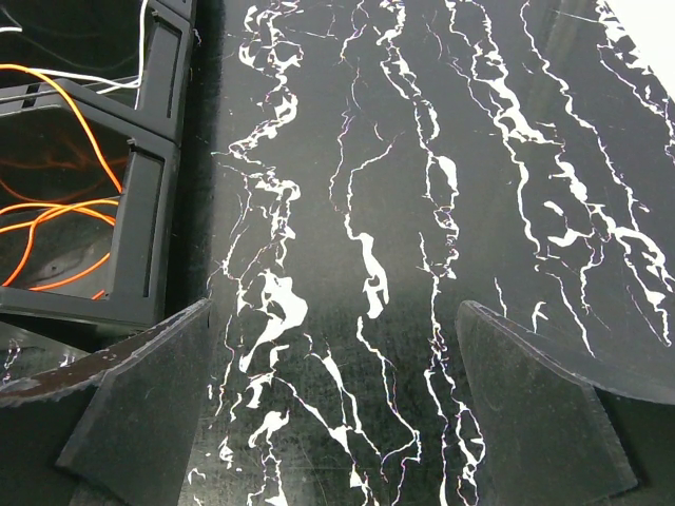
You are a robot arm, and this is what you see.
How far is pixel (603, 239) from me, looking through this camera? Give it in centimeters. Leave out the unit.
22.4
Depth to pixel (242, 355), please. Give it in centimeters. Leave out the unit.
22.1
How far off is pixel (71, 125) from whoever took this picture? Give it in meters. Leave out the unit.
0.224
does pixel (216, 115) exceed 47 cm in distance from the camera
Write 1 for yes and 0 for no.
0
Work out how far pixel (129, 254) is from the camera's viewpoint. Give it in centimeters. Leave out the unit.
21.0
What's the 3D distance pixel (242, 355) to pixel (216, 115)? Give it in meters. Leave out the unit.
0.184
